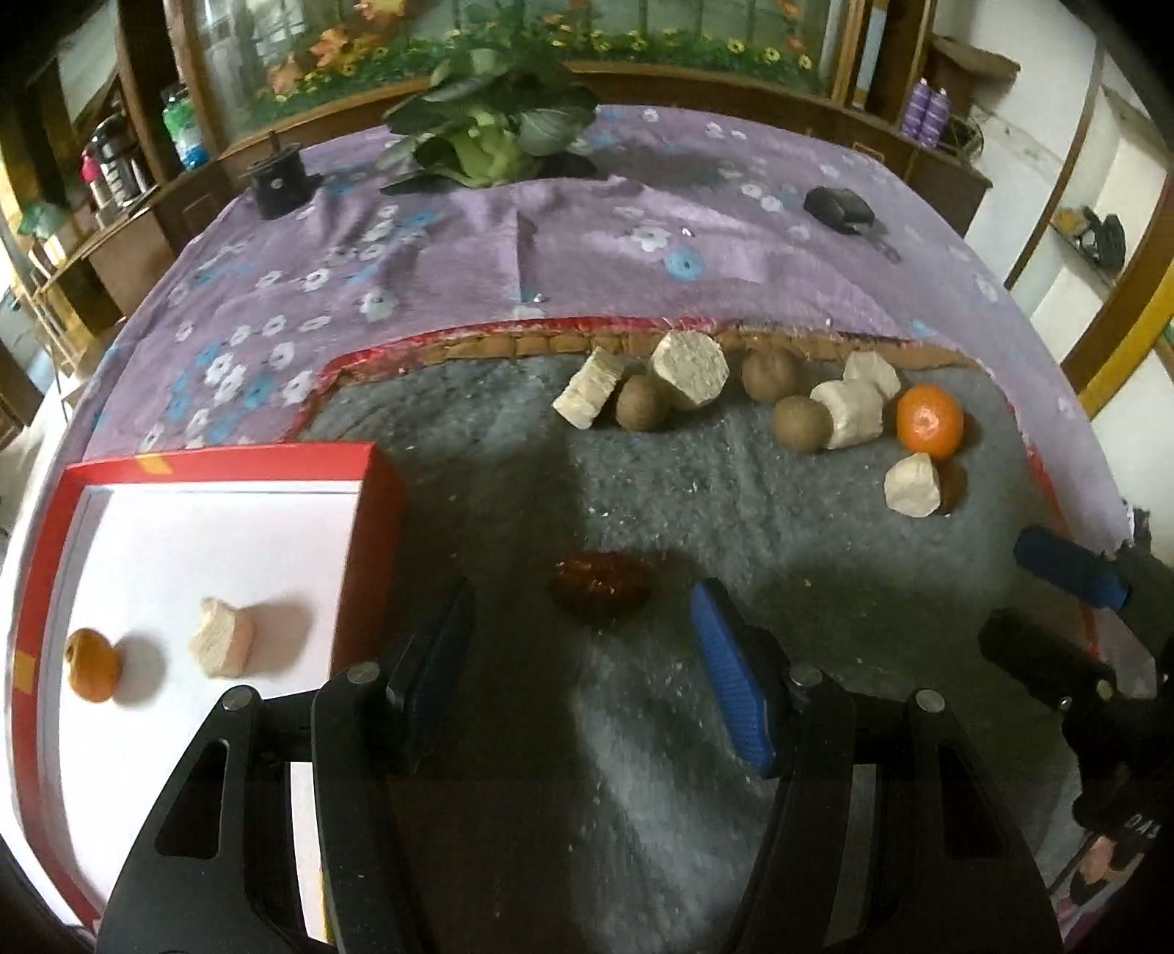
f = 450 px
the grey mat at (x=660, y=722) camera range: 11.8 cm.
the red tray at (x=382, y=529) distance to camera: 13.0 cm.
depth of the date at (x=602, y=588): 13.0 cm.
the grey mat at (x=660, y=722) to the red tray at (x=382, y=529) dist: 10.2 cm.
